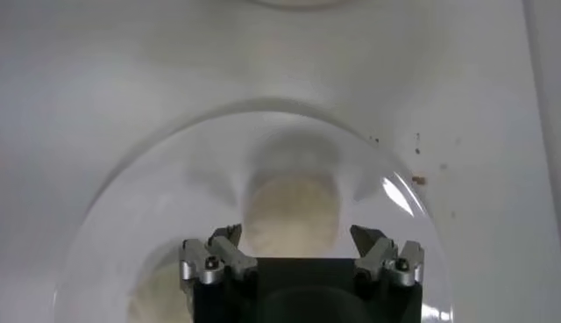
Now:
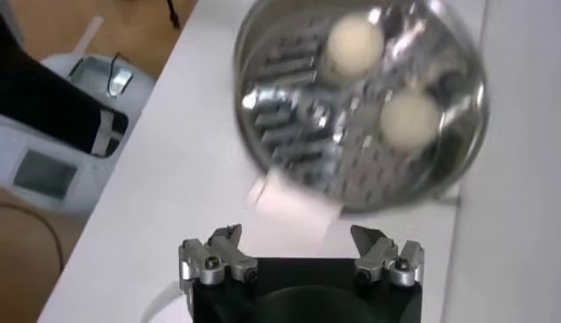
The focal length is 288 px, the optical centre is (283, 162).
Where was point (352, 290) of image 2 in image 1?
on the gripper
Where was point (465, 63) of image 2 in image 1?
out of view
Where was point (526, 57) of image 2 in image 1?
out of view
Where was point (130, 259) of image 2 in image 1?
[23, 155]
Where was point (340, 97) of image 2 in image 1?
out of view
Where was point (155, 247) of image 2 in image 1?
[63, 125]
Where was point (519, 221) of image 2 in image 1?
out of view
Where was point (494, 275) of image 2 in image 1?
out of view
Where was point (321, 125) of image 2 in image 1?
out of view
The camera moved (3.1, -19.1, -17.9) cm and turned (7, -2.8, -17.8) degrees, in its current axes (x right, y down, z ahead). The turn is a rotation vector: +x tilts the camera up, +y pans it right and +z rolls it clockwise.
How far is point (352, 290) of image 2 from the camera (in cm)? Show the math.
Match in image 1: it moves with the camera, so can't triangulate
Depth ~ 14.0 cm
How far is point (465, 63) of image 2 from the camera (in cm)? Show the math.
Match in image 1: out of view, so can't triangulate
Depth ~ 33.6 cm
